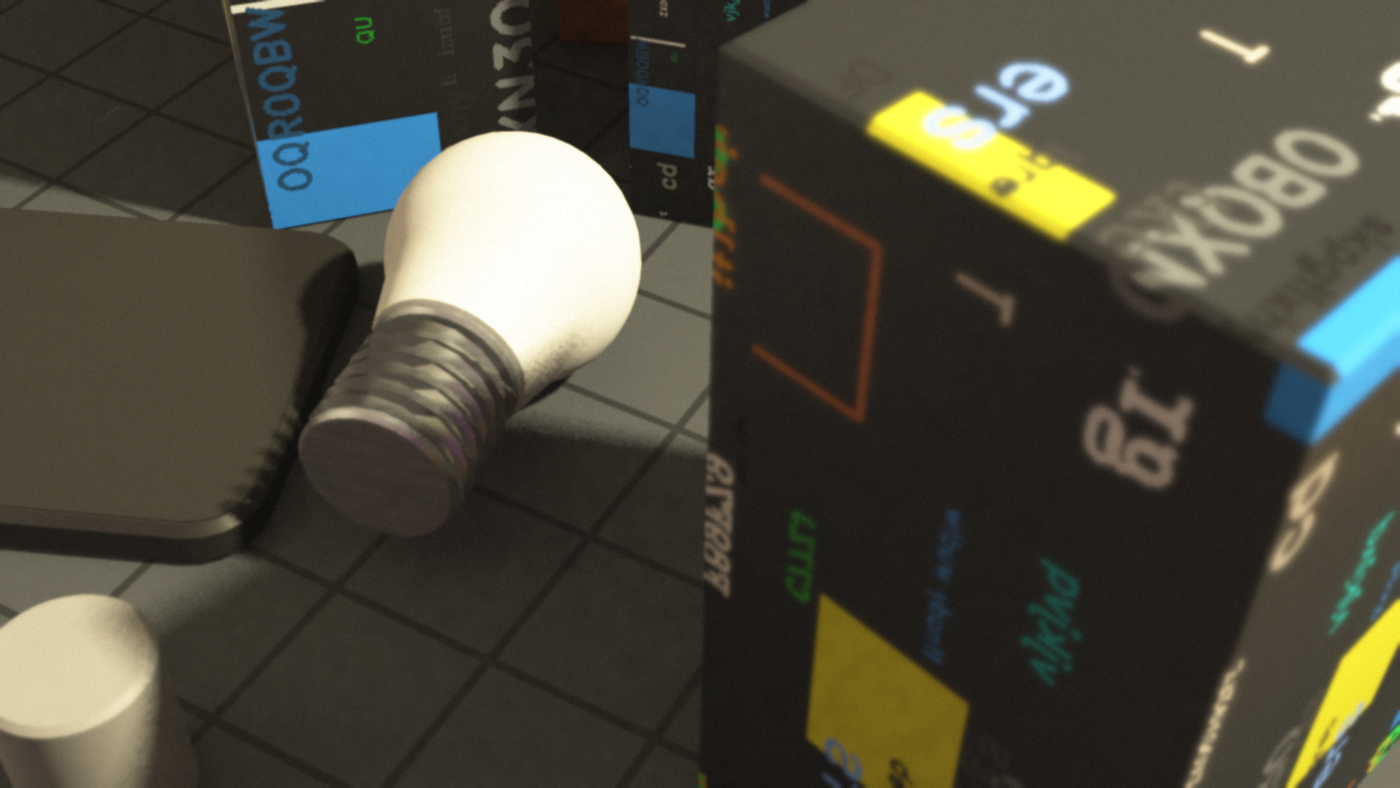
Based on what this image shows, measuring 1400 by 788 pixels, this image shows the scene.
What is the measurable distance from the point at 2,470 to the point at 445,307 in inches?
2.95

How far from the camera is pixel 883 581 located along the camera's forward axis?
173mm

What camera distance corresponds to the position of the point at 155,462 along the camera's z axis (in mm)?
267

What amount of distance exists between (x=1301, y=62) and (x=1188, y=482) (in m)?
0.04

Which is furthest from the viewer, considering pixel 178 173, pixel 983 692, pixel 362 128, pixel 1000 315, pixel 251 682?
pixel 178 173

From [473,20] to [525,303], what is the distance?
2.82 inches

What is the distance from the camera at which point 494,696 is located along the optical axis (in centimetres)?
24.5

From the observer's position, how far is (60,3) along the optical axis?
38.3cm

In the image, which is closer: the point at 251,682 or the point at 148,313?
the point at 251,682

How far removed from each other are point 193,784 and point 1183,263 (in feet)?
0.52

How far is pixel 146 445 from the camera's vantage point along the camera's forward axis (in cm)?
27.0

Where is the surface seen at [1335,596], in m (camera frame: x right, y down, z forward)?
(0.059, 0.019, 0.158)

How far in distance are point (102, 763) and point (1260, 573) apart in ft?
0.47

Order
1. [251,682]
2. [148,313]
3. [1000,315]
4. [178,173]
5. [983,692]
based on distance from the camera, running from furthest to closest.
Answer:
[178,173]
[148,313]
[251,682]
[983,692]
[1000,315]

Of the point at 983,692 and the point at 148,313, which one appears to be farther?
the point at 148,313

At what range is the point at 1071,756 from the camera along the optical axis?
0.536 ft

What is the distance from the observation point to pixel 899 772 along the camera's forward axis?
0.19 metres

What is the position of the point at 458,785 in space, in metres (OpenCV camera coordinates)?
(-0.033, 0.054, 0.234)

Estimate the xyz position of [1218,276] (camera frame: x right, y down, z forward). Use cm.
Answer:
(3.9, -0.9, 12.7)

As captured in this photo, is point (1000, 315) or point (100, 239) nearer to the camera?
point (1000, 315)

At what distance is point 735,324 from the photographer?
170 mm

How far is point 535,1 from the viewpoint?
387 mm

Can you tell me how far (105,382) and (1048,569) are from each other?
0.18 meters
